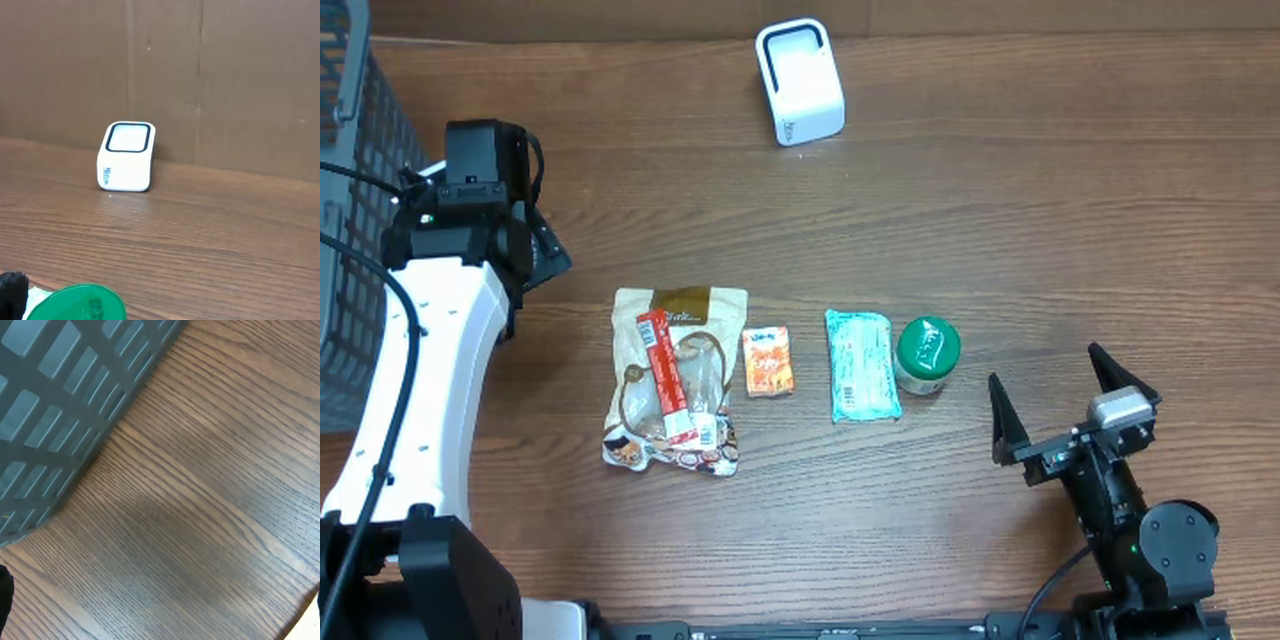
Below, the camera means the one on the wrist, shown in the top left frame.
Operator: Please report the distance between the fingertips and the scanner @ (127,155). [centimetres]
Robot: around 44.2 centimetres
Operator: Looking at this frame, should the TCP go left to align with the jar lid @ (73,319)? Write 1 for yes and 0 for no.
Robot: 1
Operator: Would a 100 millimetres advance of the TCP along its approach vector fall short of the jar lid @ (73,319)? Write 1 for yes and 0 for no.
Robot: 0
